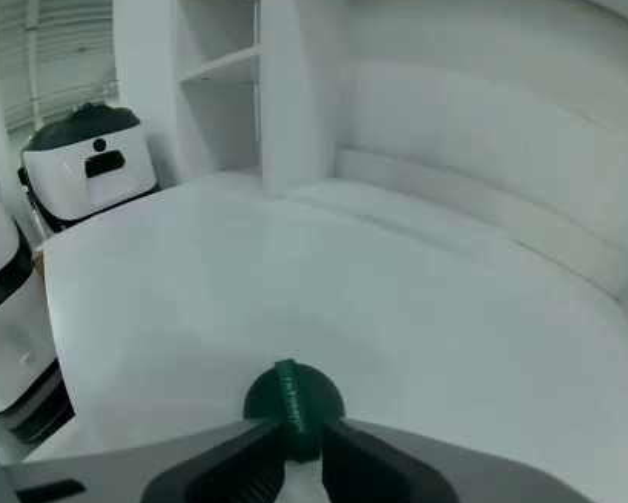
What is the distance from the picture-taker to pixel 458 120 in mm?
397

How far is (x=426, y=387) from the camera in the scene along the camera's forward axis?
12.6 cm

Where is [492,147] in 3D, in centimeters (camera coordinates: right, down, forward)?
(32.8, -20.7, 37.7)

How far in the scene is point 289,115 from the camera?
0.395 metres

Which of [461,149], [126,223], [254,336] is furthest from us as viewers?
[461,149]

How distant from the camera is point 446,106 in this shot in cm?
40.1

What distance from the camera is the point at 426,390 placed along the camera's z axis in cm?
12.4

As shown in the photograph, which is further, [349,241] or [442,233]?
[442,233]

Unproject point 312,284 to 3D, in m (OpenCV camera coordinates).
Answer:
(-0.001, 0.030, 0.212)

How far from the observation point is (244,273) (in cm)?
22.1

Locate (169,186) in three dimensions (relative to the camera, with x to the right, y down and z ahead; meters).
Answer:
(-0.751, -0.374, 1.120)

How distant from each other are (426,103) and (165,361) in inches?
22.51

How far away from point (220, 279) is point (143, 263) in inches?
4.38

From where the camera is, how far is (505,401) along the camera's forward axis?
0.376 ft

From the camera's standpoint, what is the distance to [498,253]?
31.4 cm

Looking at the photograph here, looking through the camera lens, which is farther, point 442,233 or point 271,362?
point 442,233

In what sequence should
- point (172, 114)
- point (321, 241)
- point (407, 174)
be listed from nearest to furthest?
point (321, 241), point (407, 174), point (172, 114)

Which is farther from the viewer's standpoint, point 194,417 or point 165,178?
point 165,178

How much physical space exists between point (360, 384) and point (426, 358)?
0.057 meters

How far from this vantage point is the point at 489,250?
0.318 metres

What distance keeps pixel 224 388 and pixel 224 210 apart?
1.024 feet

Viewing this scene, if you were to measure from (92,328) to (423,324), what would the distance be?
0.927 feet

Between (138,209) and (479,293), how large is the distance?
0.574 m
